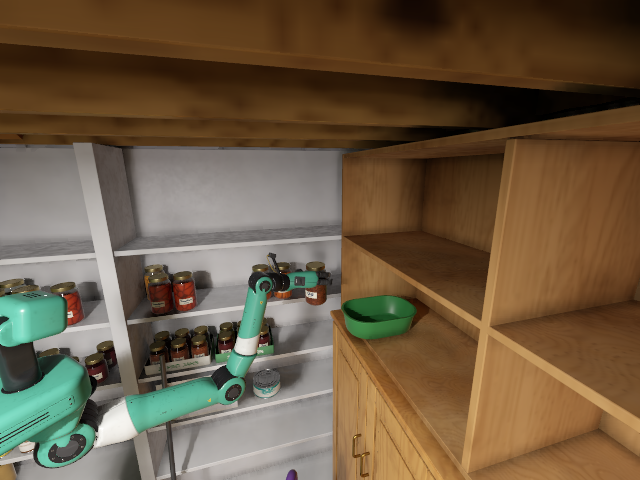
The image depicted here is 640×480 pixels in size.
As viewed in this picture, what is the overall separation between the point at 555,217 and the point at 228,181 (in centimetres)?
134.0

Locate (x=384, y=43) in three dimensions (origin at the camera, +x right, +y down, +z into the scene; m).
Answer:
(0.068, -0.208, 0.301)

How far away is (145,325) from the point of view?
1445 mm

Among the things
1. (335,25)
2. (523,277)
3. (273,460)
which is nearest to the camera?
(335,25)

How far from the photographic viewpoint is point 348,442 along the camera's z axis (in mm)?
1279

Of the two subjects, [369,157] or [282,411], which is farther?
[282,411]

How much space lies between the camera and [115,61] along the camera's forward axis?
20.91 inches

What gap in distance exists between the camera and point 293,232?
1.483 meters

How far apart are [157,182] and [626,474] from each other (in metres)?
1.822

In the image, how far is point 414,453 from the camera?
735 mm

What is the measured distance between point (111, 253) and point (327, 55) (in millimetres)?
1227

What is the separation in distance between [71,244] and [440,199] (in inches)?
64.88

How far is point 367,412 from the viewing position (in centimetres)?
102.7

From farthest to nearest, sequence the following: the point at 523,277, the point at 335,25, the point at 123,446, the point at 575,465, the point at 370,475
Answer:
the point at 123,446 > the point at 370,475 > the point at 575,465 > the point at 523,277 > the point at 335,25

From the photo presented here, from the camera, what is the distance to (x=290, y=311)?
5.689ft

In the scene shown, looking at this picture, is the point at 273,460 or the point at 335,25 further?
the point at 273,460

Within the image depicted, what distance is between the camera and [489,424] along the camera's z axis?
595mm

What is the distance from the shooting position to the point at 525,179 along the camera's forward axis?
47.4 centimetres

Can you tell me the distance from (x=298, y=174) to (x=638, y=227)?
128.9cm

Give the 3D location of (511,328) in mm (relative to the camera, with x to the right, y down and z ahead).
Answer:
(351, 162, 521)

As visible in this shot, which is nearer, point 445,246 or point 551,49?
point 551,49

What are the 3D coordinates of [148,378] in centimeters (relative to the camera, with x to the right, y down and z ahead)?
(-79.2, 64.0, 131.3)

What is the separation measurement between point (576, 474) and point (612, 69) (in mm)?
785
